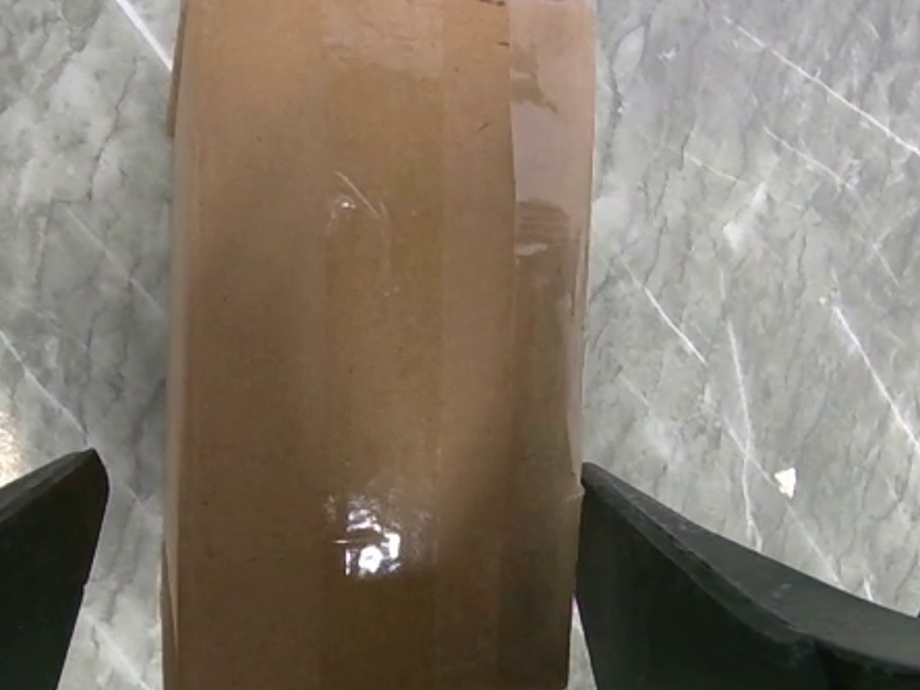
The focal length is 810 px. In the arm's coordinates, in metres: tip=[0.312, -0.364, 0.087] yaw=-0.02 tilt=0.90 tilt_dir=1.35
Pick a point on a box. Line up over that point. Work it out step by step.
Box: at (386, 121)
Going straight down, the gripper lands at: (329, 476)
Error right in the image ≈ 0.001 m
Error up in the image ≈ 0.055 m
Image right, in the arm's axes = (cos(yaw), sin(yaw)) = (cos(-0.02), sin(-0.02)) = (1.000, -0.020)
Image up, in the arm's axes = (-sin(yaw), cos(yaw)) = (0.020, 1.000)
Move = error right × image right + error up × image up = 0.001 × (1.000, -0.020) + 0.055 × (0.020, 1.000) = (0.002, 0.055) m
Target = tip + move = (0.312, -0.364) + (0.002, 0.055) = (0.314, -0.309) m
Length of the move = √(0.002² + 0.055²) = 0.055 m
Already lined up (within 0.02 m)? 0.055 ≥ 0.02, so no
